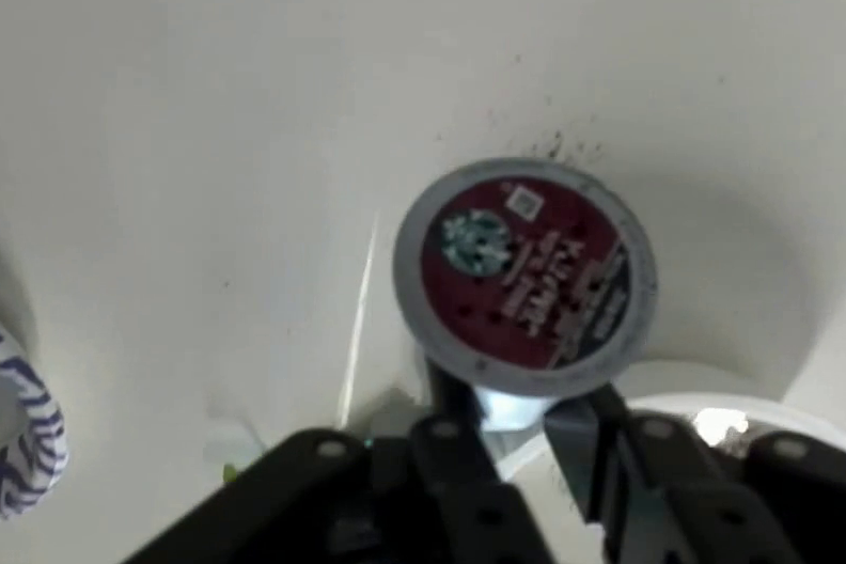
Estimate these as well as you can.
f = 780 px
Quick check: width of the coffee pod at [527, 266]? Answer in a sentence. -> My estimate is 0.046 m.
